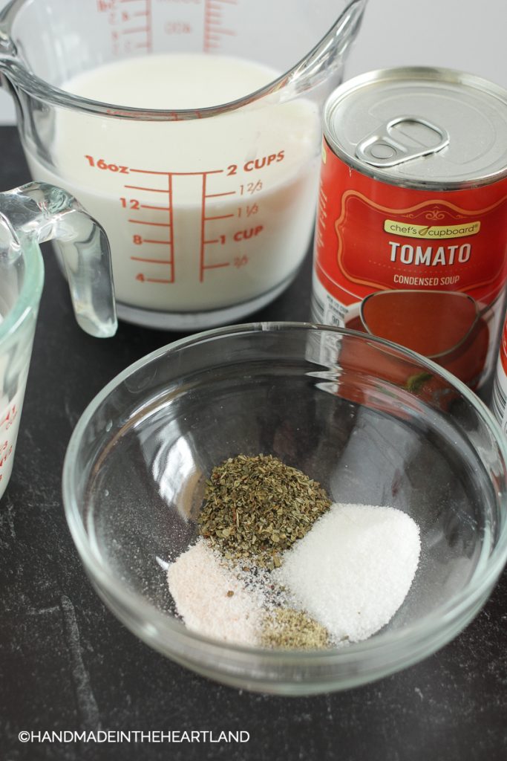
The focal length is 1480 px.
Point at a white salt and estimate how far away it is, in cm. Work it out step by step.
Location: (353, 568)
Endpoints: (308, 612), (408, 515)
Size in pixels = √((408 − 308)² + (612 − 515)²) = 139 px
Physical size ≈ 4.5 cm
Distance from the camera = focal length × physical size ÷ size in pixels = 1480 × 4.5 ÷ 139 = 47.9 cm
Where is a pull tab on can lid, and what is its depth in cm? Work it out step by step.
Location: (401, 141)
Endpoints: (355, 152), (446, 131)
Size in pixels = √((446 − 355)² + (152 − 131)²) = 93 px
Physical size ≈ 3.1 cm
Distance from the camera = focal length × physical size ÷ size in pixels = 1480 × 3.1 ÷ 93 = 49.3 cm
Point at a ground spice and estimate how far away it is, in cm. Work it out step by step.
Location: (258, 507)
Endpoints: (197, 519), (326, 496)
Size in pixels = √((326 − 197)² + (519 − 496)²) = 131 px
Physical size ≈ 4.4 cm
Distance from the camera = focal length × physical size ÷ size in pixels = 1480 × 4.4 ÷ 131 = 49.7 cm
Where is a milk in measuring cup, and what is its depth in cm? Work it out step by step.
Location: (191, 181)
Endpoints: (70, 81), (296, 267)
Size in pixels = √((296 − 70)² + (267 − 81)²) = 293 px
Physical size ≈ 10.5 cm
Distance from the camera = focal length × physical size ÷ size in pixels = 1480 × 10.5 ÷ 293 = 53.0 cm
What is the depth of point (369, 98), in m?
0.506
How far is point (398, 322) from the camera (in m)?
0.510
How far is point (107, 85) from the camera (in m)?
0.563
